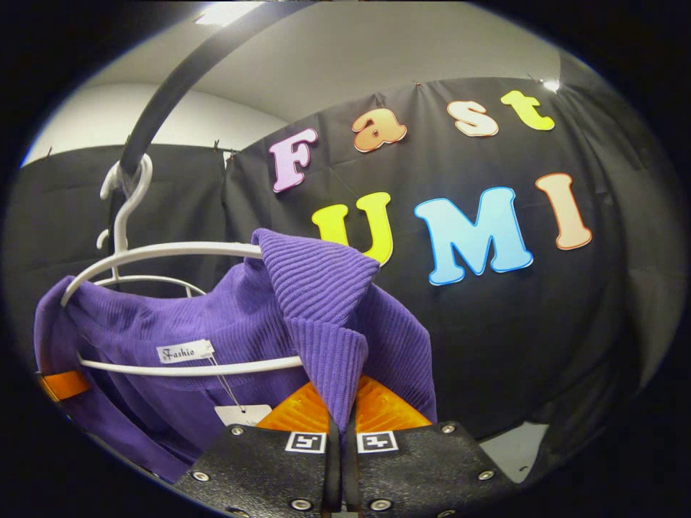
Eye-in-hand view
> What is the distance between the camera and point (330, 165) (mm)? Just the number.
903
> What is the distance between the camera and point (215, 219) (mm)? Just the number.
1128
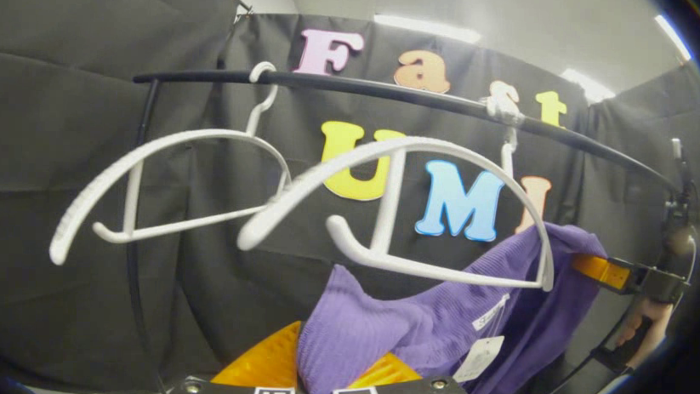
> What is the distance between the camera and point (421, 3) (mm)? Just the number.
2126
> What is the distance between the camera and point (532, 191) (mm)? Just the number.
965
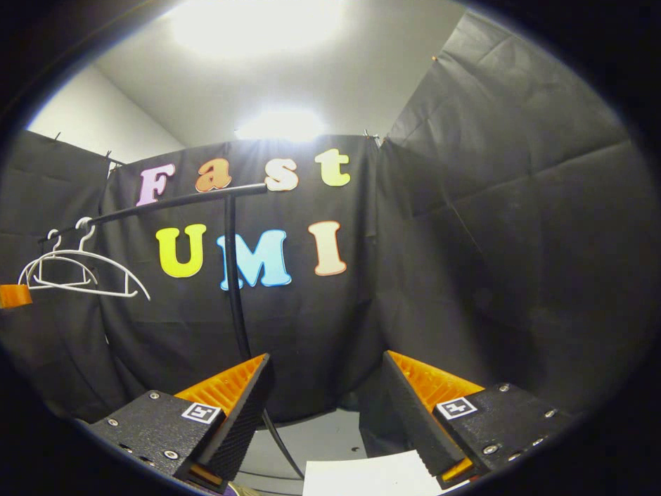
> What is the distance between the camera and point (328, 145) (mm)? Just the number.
1255
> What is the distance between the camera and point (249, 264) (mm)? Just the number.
1060
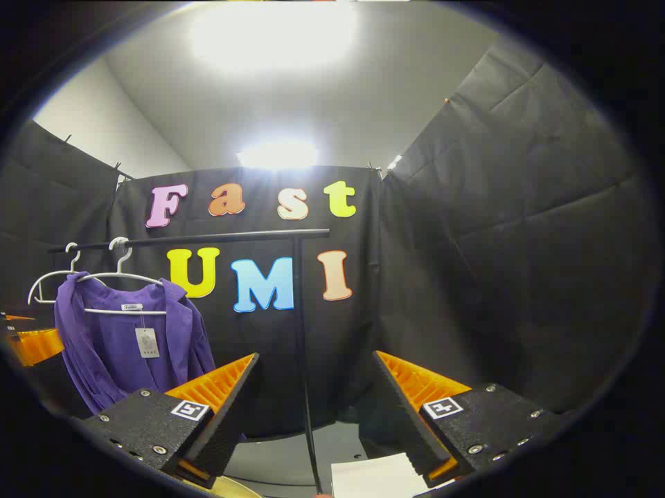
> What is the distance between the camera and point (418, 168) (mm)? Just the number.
886
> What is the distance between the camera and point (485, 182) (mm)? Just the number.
503
